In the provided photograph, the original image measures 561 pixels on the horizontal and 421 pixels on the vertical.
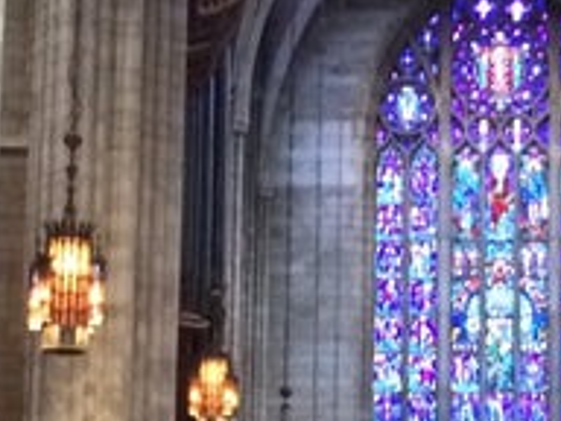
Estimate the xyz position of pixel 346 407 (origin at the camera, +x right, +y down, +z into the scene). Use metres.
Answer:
(1.39, 4.17, 51.72)

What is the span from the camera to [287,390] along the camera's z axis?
50670 mm

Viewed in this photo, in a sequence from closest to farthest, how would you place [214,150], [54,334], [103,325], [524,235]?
[54,334] → [103,325] → [214,150] → [524,235]

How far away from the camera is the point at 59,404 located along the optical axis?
30223 millimetres

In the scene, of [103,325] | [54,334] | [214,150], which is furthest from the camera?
[214,150]

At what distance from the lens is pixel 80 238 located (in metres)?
25.9

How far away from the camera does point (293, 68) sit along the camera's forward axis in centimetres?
5358

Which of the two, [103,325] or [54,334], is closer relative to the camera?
[54,334]

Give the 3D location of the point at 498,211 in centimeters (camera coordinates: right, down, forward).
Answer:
(472, 3, 5287)

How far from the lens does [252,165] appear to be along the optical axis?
51.9m

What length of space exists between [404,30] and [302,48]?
2287 mm

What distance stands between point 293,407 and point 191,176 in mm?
12026

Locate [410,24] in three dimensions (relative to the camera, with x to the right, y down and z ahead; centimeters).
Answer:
(286, -408, 5373)

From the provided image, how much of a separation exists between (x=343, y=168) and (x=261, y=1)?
18.9 feet

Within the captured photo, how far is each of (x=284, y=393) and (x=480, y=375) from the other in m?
4.48

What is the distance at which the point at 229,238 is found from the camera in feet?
153

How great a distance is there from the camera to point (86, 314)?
25803 millimetres

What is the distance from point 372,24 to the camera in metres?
53.6

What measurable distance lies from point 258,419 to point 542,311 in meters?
6.56

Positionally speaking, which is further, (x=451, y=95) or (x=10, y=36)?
(x=451, y=95)

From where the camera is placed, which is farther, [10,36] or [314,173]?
[314,173]

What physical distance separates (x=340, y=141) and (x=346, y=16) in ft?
9.34

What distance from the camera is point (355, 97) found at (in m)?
53.3
